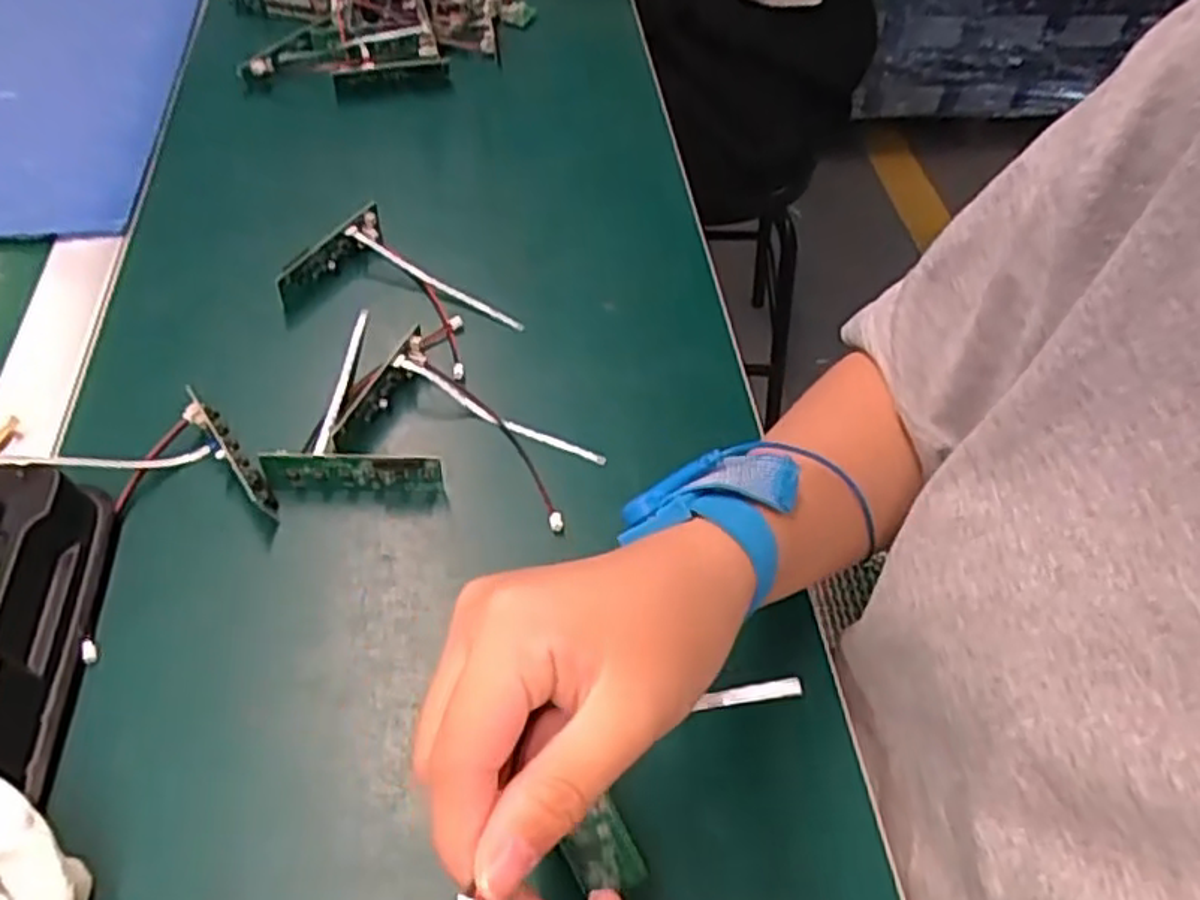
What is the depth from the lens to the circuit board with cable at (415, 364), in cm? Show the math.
Opposite edges: (339, 376), (604, 464)
Real span across the line of sight: about 13.8 cm
Span in pixels = sqrt((604 - 339)^2 + (464 - 376)^2) = 279 px
Focal length: about 860 px
Depth = focal length * real span / span in pixels = 860 * 13.8 / 279 = 42.5 cm
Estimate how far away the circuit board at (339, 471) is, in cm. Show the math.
Opposite edges: (263, 470), (443, 474)
Real span across the line of sight: about 8.4 cm
Span in pixels = sqrt((443 - 263)^2 + (474 - 470)^2) = 180 px
Depth = focal length * real span / span in pixels = 860 * 8.4 / 180 = 40.1 cm
